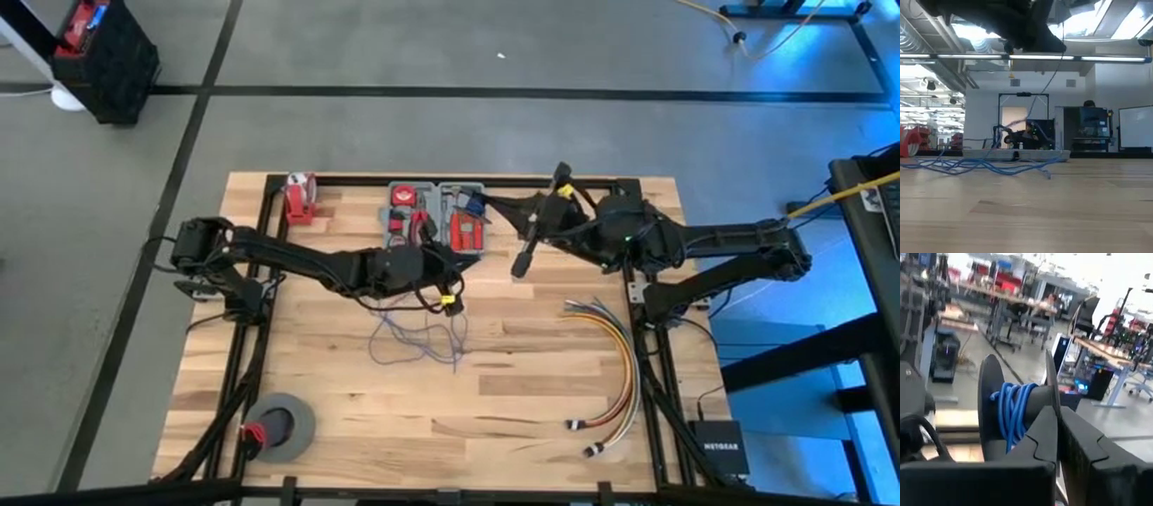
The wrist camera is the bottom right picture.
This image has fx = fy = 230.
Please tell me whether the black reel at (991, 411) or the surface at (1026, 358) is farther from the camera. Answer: surface at (1026, 358)
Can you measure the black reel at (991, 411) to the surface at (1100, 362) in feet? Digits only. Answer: 12.3
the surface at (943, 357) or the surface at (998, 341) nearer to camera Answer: surface at (943, 357)
